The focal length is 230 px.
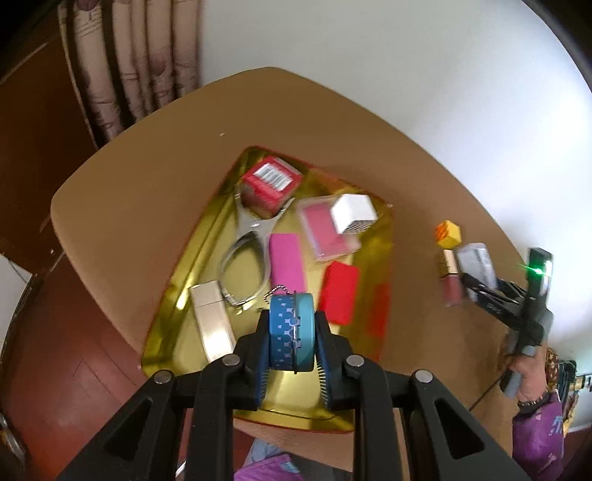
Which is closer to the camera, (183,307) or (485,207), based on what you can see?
(183,307)

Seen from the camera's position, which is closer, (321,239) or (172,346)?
(172,346)

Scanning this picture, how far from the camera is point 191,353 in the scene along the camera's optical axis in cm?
18.4

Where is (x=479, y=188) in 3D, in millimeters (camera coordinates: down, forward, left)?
(-148, 378, -429)

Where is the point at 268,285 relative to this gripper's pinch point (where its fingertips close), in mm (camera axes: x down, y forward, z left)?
(-3, 89, 24)

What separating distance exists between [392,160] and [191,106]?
0.374 metres

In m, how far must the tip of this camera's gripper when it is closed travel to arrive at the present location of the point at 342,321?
0.108

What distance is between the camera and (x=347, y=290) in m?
0.233

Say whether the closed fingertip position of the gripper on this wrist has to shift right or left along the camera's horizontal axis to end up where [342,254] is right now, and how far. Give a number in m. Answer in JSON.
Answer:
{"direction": "right", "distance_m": 0.054}

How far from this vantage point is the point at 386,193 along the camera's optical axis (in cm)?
32.7

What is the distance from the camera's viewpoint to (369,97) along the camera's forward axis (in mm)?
391

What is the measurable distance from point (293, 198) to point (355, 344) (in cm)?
17.0

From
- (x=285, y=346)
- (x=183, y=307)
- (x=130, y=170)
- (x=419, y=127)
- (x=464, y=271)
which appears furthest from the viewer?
(x=419, y=127)

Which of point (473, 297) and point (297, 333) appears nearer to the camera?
point (297, 333)

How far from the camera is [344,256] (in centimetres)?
25.1

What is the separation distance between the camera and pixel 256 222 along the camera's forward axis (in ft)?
0.744

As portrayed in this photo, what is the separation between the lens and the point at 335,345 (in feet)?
0.287

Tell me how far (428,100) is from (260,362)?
1.647 feet

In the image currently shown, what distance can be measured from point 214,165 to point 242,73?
0.324 metres

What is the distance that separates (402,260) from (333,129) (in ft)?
0.836

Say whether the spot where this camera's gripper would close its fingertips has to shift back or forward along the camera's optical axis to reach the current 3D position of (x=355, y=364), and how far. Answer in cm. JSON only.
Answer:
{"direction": "back", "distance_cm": 5.8}

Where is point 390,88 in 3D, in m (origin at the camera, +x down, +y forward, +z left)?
(-0.337, 0.346, -0.200)

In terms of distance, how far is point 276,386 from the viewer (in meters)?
0.195

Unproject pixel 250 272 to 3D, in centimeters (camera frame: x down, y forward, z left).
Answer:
(2.0, 22.8, 4.3)

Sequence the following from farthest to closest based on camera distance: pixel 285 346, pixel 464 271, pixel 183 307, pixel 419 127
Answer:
pixel 419 127 → pixel 464 271 → pixel 183 307 → pixel 285 346

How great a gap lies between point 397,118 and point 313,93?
0.191 metres

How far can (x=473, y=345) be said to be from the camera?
0.843ft
